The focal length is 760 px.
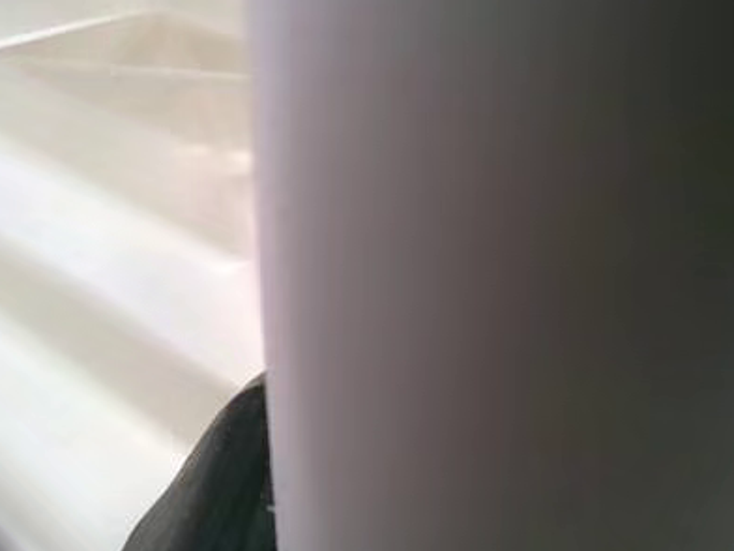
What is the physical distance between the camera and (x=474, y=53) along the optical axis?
0.138 feet

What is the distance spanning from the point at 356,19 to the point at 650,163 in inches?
0.80

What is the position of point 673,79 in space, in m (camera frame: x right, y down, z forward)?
(0.016, -0.010, 0.038)

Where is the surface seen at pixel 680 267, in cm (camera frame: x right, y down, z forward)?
(1.8, 0.0, 4.2)

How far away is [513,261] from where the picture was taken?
0.04 m

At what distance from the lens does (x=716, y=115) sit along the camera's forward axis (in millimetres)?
39

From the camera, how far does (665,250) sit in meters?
0.04

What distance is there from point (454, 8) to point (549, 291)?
0.02m

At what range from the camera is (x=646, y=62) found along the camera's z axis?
3.8 centimetres

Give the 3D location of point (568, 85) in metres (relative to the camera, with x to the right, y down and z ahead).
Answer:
(0.011, -0.010, 0.040)

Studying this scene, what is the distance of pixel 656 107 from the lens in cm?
3.9

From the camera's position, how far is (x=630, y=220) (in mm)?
42

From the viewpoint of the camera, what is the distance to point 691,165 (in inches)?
1.57

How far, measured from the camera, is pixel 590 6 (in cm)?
3.9
